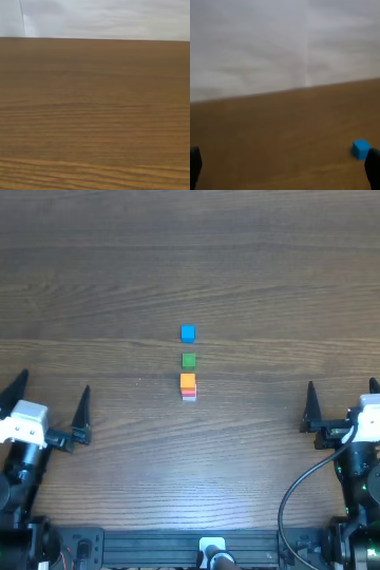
Could you estimate how far pixel (x=95, y=151) is from the camera?
A. 0.34 metres
B. 0.17 metres
C. 0.09 metres
D. 0.04 metres
Answer:
A.
So how far away from us is pixel (x=57, y=181) in this picture?
A. 0.30 metres
B. 1.29 metres
C. 0.14 metres
D. 0.62 metres
Answer:
A.
Which has the lower depth value, pixel (x=96, y=0) or pixel (x=55, y=179)?
A. pixel (x=96, y=0)
B. pixel (x=55, y=179)
Answer:
B.
